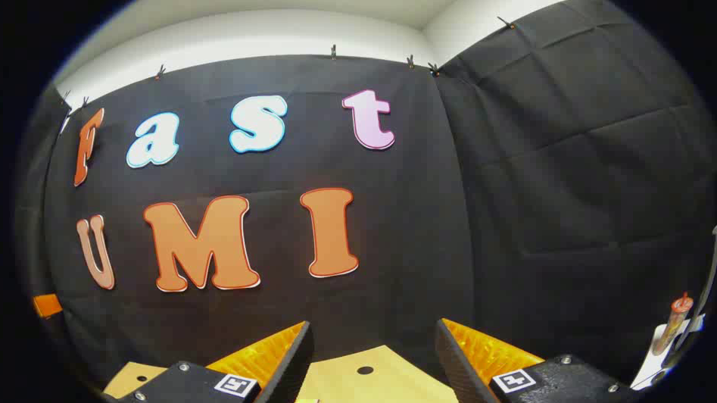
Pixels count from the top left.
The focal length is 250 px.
Of pixel (485, 269) and pixel (201, 246), the camera is closer to pixel (201, 246).
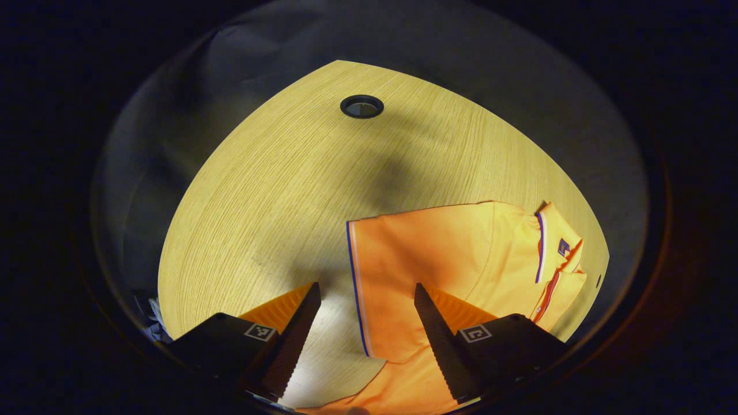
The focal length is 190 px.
Of the table at pixel (277, 190) and pixel (317, 324), the camera is closer to pixel (317, 324).
